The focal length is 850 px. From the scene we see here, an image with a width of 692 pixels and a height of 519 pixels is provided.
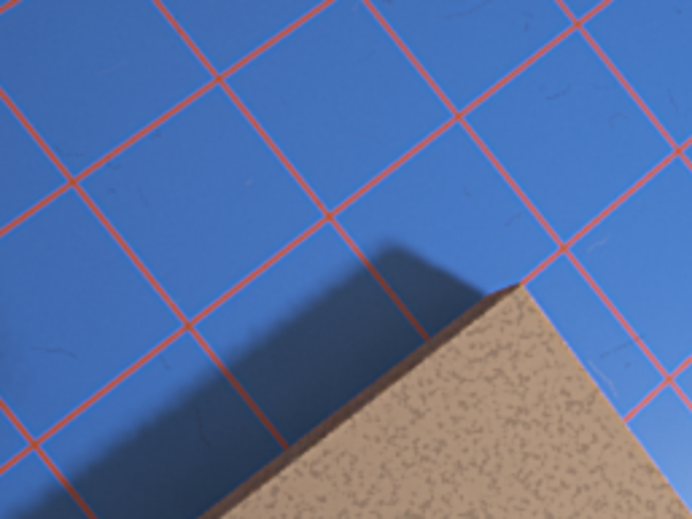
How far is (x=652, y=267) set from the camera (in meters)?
0.24

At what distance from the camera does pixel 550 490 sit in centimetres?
20.0

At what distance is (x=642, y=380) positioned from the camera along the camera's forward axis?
23.5cm

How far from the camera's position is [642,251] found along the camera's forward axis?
241mm

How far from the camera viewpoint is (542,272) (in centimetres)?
23.5

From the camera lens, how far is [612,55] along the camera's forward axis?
25.0 centimetres

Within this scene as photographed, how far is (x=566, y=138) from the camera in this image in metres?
0.24

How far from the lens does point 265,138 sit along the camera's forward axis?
22.8 centimetres
